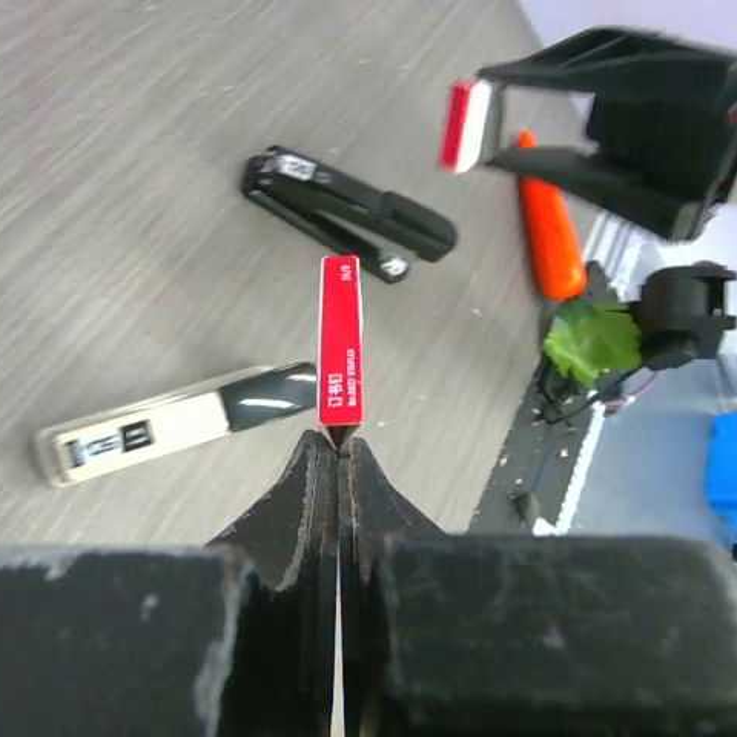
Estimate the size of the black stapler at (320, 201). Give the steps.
Physical size ≈ 14.9 cm
Opposite edges: (245, 164), (438, 260)
Apparent size = sqrt((438 - 245)^2 + (260 - 164)^2) = 216 px
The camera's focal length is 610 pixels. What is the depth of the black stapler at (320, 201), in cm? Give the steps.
Depth = focal length * physical size / apparent size = 610 * 14.9 / 216 = 42.1 cm
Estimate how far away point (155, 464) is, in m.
0.343
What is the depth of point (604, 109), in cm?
33.8
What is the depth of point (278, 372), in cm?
33.0
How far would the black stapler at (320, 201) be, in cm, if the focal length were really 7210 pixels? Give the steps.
Depth = focal length * physical size / apparent size = 7210 * 14.9 / 216 = 497.4 cm
